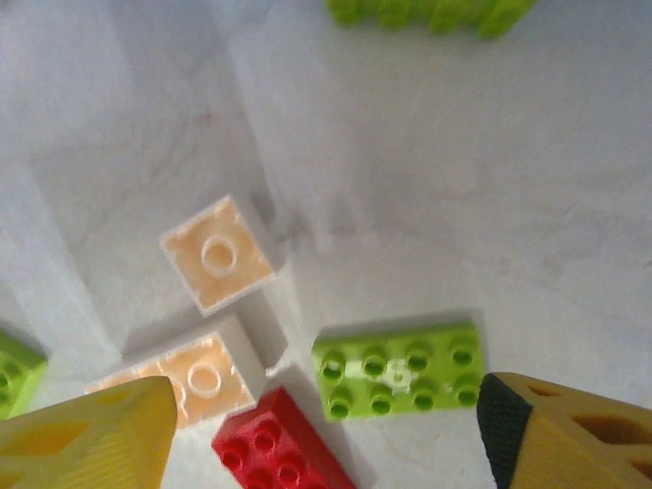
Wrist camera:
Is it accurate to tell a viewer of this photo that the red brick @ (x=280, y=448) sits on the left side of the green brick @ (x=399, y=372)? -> Yes
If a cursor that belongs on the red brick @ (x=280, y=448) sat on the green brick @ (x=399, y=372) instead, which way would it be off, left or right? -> Right
